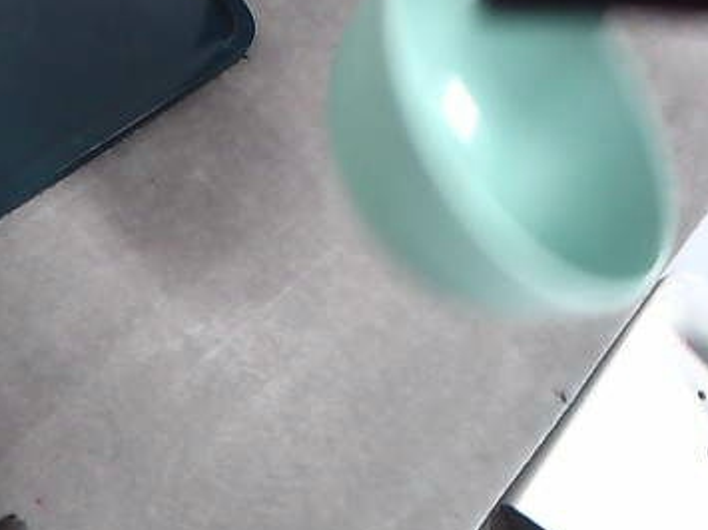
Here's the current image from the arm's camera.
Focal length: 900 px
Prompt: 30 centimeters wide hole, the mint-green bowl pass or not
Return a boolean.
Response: True

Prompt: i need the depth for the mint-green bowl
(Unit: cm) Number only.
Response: 35.1

